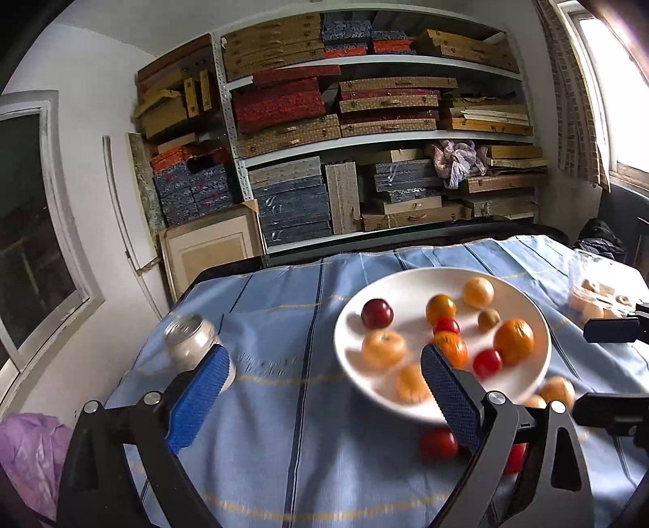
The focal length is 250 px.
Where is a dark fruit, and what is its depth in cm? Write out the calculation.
Pixel: (377, 314)
Edge pixels: (361, 315), (393, 312)
Span in pixels = √((393 - 361)² + (315 - 312)²) = 32 px
Actual span ≈ 4.0 cm
Depth = focal length × actual span / span in pixels = 250 × 4.0 / 32 = 31.2 cm
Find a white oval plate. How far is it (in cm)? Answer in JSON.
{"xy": [409, 290], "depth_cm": 35.3}
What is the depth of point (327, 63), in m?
0.930
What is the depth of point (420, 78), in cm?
102.0
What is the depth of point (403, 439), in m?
0.180
